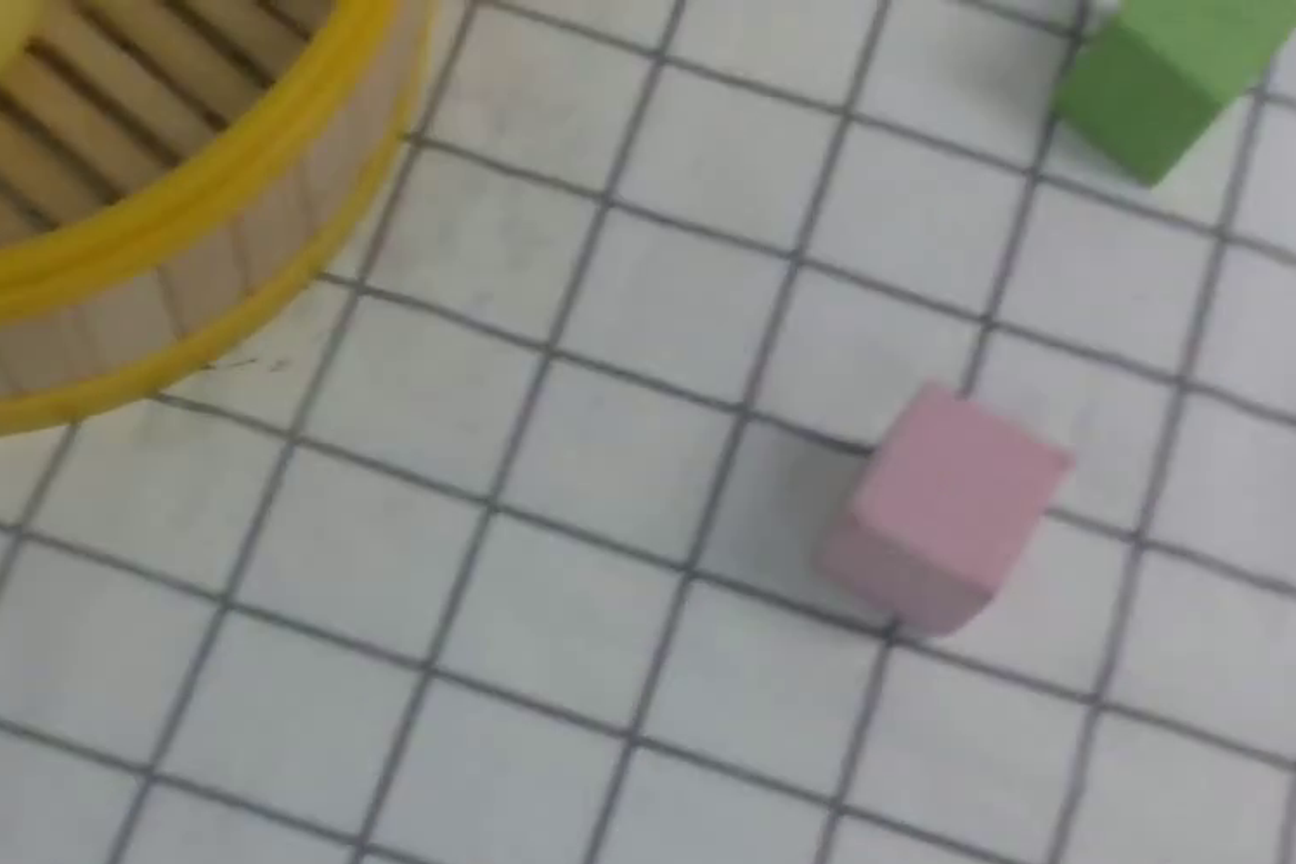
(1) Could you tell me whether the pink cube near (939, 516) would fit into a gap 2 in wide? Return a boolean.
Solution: True
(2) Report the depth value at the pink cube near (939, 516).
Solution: 321 mm.
